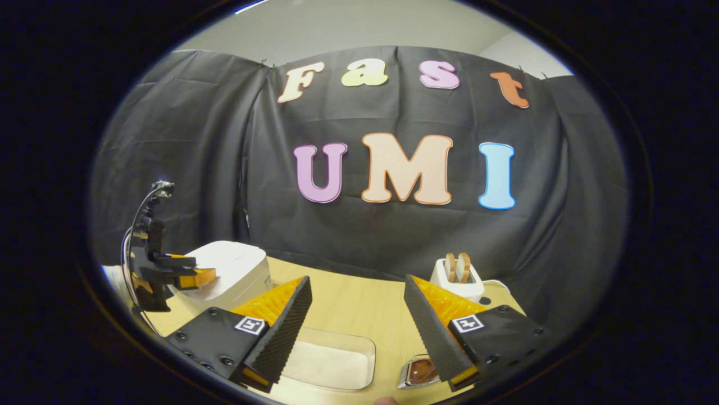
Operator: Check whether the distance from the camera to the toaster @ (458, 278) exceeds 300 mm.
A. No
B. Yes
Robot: B. Yes
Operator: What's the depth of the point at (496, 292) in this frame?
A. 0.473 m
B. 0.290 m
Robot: A. 0.473 m
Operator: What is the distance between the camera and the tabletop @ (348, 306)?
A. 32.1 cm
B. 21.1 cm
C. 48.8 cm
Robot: C. 48.8 cm
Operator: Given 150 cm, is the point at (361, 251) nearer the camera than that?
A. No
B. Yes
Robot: B. Yes
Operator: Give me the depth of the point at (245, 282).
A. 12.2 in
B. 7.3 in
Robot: A. 12.2 in
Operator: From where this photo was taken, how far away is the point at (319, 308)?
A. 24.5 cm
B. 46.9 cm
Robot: B. 46.9 cm
